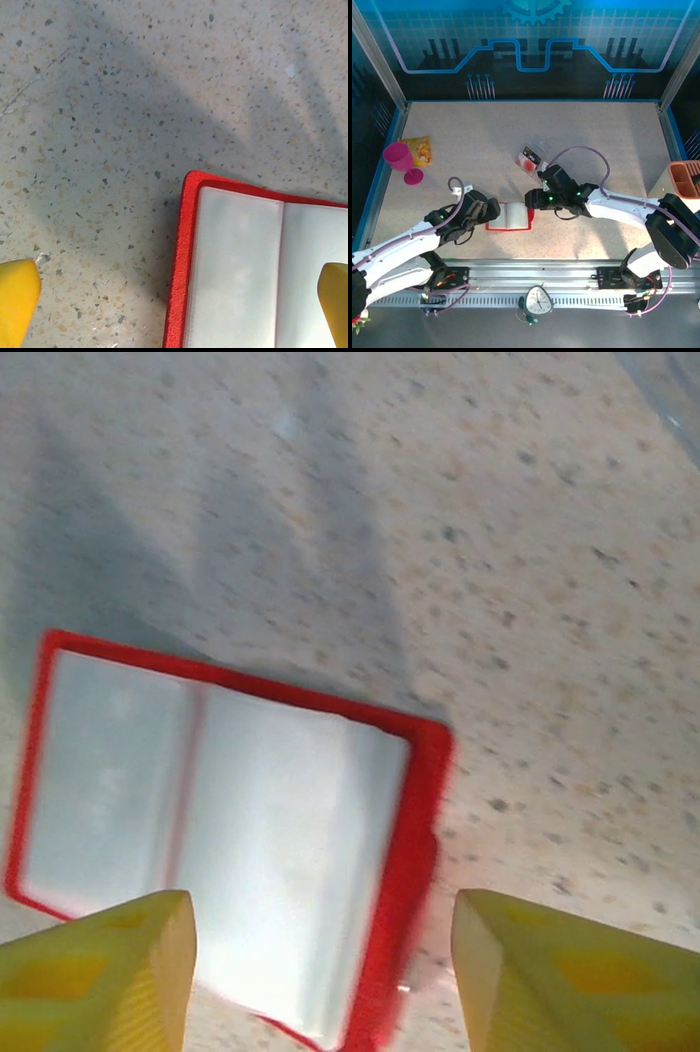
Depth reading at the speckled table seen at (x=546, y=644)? 14.7 cm
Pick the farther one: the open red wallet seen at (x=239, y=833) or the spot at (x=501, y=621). the open red wallet seen at (x=239, y=833)
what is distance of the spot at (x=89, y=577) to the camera 23.3 cm
